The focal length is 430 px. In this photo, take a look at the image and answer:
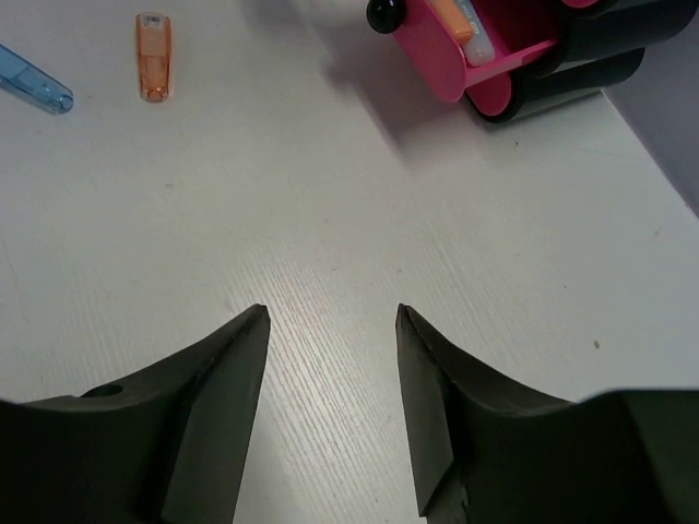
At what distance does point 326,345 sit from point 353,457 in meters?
0.077

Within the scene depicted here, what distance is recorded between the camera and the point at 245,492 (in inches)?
10.20

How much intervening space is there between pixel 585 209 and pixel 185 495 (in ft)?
1.469

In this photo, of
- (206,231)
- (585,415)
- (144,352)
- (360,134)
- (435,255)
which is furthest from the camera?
(360,134)

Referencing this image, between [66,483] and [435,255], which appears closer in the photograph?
[66,483]

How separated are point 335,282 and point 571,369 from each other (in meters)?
0.209

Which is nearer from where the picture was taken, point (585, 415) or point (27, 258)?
point (585, 415)

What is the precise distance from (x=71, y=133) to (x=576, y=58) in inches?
15.94

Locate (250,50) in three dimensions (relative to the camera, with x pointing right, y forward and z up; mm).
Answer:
(-90, 386, 198)

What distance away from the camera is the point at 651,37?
397 mm

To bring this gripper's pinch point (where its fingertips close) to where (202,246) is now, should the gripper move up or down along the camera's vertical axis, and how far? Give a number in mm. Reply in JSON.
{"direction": "up", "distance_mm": 33}

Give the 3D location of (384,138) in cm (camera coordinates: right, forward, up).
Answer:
(3.2, 38.9, 11.9)

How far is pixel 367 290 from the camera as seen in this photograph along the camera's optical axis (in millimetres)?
329

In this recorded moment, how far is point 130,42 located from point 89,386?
0.283m

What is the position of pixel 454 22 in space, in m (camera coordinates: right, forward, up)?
(0.084, 0.338, 0.197)

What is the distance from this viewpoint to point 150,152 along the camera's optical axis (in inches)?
12.78

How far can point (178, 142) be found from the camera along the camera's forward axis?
33.4cm

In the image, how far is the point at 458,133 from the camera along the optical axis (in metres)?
0.415

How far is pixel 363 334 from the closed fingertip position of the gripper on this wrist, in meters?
0.170

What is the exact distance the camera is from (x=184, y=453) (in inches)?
2.94

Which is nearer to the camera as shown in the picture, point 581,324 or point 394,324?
point 394,324

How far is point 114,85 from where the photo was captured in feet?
1.108

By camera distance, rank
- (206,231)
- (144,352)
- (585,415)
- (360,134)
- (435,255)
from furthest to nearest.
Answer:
(360,134)
(435,255)
(206,231)
(144,352)
(585,415)

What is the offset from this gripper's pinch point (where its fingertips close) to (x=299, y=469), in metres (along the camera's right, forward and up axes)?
(-0.026, 0.122, -0.112)

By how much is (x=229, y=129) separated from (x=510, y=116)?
0.257 metres

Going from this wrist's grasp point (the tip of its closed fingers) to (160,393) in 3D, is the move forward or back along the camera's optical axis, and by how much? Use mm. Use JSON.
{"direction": "back", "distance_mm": 76}

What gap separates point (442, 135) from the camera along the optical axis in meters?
0.409
